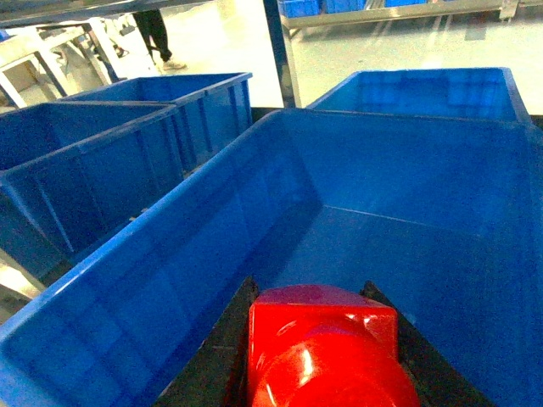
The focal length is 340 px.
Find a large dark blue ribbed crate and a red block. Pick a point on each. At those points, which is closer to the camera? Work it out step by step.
Large dark blue ribbed crate: pixel (455, 264), depth ≈ 42.9 cm
Red block: pixel (323, 341), depth ≈ 6.3 cm
Compare the depths: 6.3 < 42.9
Closer to the camera: red block
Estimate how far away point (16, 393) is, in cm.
22.1
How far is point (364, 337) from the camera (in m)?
0.06
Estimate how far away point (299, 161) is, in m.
0.53
